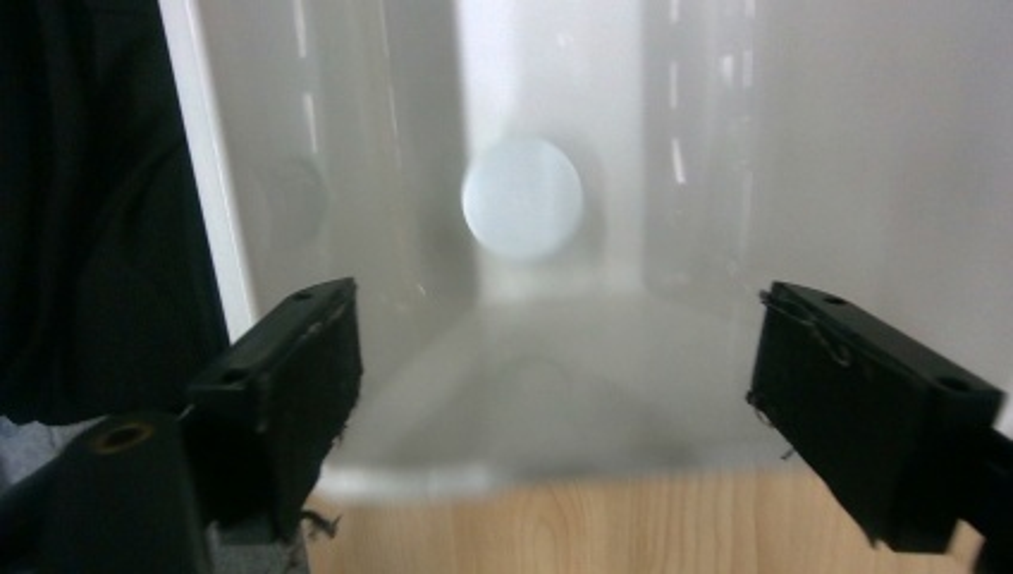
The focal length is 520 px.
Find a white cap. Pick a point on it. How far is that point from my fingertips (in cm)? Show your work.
Where the fingertips would meet: at (546, 316), depth: about 11.2 cm
White cap: at (522, 197), depth: about 22.7 cm
Forward = object depth - fingertip depth = 22.7 - 11.2 = 11.5 cm
Right of the fingertips: about -0.2 cm
Down from the fingertips: about -4.5 cm
Total distance = sqrt(forward^2 + right^2 + down^2) = sqrt(11.5^2 + (-0.2)^2 + (-4.5)^2) = 12.4 cm
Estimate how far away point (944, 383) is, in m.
0.065
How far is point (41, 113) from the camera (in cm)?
22.8
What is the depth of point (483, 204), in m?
0.228
